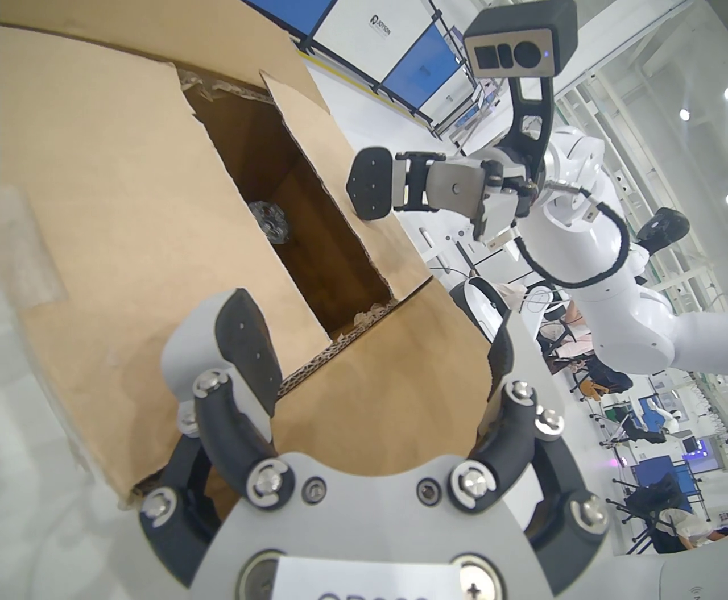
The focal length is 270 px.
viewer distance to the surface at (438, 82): 3.99 meters
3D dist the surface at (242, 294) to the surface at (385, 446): 0.11 meters
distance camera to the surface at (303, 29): 2.26 meters
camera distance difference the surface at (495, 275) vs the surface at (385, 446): 2.85 meters
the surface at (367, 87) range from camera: 3.31 meters
